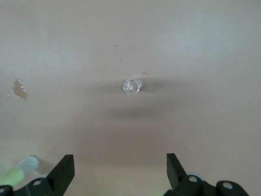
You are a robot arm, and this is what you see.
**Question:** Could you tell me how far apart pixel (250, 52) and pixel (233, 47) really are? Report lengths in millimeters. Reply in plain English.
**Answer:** As the crow flies, pixel (250, 52) to pixel (233, 47) is 48 millimeters.

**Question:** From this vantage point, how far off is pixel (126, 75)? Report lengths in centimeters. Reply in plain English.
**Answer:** The distance from the camera to pixel (126, 75) is 54.5 centimeters.

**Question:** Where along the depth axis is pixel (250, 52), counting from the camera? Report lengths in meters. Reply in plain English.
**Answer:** Along the camera's viewing axis, pixel (250, 52) is 0.443 meters out.

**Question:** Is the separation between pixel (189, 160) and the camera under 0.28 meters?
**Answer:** Nope

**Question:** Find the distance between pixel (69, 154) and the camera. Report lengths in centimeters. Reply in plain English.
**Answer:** From where the picture was taken, pixel (69, 154) is about 68.3 centimeters away.

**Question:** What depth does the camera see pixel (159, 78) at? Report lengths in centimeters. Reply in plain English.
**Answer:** Pixel (159, 78) lies at roughly 52.0 centimeters from the camera.

